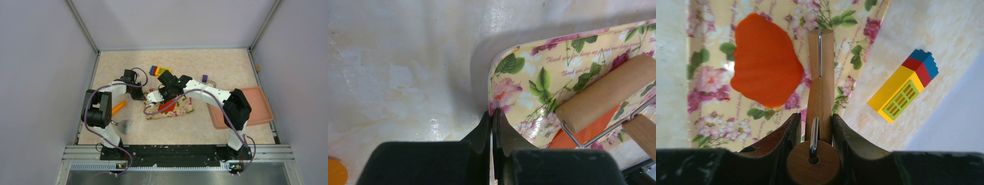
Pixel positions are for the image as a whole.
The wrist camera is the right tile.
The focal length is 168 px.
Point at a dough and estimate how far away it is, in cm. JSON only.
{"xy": [763, 66], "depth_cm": 20.1}
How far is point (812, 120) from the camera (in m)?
0.123
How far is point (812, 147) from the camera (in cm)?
9.2
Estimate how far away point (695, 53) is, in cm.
16.3
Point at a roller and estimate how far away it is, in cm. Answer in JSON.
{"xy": [820, 69], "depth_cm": 19.5}
